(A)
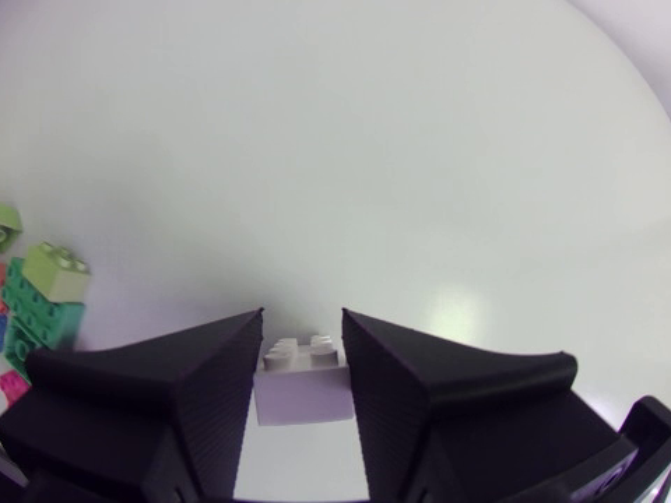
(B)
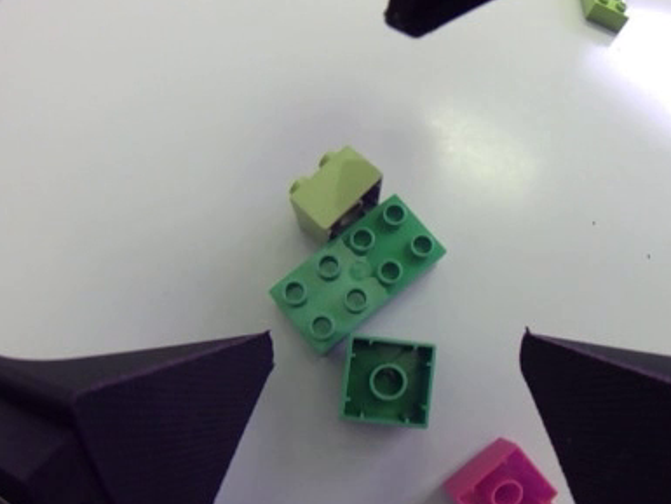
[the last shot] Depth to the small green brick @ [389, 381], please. Approximately 0.137 m
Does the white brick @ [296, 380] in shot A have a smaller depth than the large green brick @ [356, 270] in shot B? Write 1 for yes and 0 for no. 1
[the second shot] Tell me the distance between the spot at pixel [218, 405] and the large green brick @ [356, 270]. Approximately 0.078 m
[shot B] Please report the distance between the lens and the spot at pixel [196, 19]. Approximately 0.215 m
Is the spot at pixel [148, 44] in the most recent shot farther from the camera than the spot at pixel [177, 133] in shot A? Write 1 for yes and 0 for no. 1
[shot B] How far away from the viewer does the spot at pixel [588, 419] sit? Approximately 0.069 m
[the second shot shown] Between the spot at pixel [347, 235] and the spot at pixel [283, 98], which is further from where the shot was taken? The spot at pixel [283, 98]
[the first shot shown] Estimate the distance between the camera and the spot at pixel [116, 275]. Approximately 0.147 m
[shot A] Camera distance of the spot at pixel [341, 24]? Approximately 0.189 m
